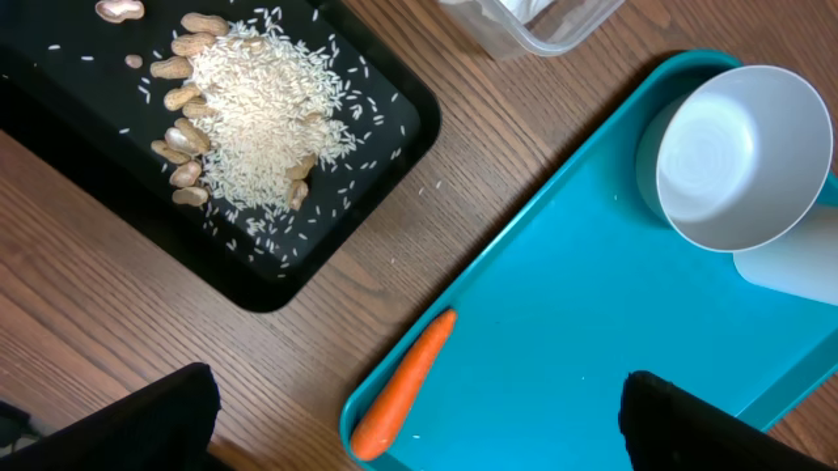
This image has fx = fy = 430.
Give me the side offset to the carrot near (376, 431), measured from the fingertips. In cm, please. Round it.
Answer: 3 left
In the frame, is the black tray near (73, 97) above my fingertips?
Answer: yes
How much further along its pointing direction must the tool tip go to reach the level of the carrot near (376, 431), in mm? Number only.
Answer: 152
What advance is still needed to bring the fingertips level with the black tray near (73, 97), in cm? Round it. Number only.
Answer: 22
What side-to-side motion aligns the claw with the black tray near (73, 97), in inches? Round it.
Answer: 9 left
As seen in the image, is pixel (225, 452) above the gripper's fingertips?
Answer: no
